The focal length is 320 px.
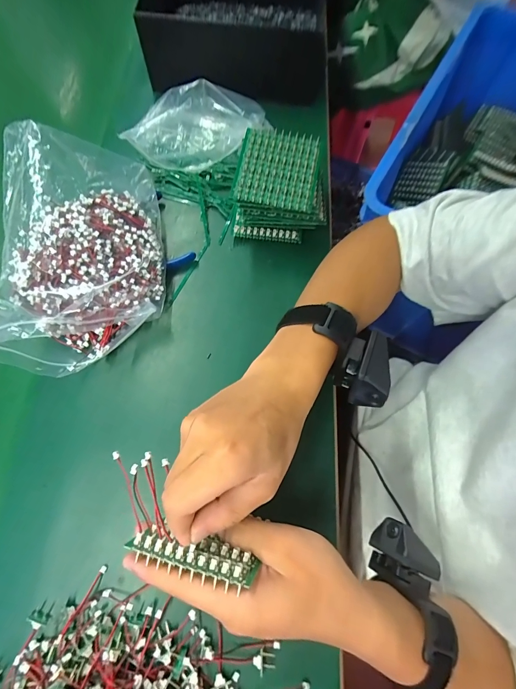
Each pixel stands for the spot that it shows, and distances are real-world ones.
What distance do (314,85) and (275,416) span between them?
0.617 meters

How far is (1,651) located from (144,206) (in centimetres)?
42.1

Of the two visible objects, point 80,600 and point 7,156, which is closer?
point 80,600

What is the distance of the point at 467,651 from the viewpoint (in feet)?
0.785

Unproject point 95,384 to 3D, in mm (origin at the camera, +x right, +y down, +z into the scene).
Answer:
(-165, 40, 326)

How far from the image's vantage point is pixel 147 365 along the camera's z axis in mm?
331

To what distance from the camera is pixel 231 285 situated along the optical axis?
0.355 meters

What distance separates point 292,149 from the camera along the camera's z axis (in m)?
0.338

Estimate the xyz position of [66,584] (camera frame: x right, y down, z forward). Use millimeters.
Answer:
(-159, 200, 267)

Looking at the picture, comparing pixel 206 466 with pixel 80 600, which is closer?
pixel 206 466

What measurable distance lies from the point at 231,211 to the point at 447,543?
427 millimetres

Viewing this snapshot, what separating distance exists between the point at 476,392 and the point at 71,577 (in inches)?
16.43

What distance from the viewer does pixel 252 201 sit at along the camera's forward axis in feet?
1.062

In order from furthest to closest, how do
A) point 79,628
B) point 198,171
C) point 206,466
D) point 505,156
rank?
point 505,156 → point 198,171 → point 79,628 → point 206,466

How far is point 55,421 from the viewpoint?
319mm

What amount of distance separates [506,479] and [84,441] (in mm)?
387

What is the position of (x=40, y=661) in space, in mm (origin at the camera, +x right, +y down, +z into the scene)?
(-160, 234, 237)

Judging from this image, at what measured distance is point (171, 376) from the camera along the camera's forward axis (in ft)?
1.084

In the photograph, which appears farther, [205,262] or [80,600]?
[205,262]

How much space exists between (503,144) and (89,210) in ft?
2.754

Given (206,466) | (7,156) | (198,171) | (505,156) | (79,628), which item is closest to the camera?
(206,466)

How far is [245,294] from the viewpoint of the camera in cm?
35.5

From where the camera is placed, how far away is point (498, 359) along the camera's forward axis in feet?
0.997
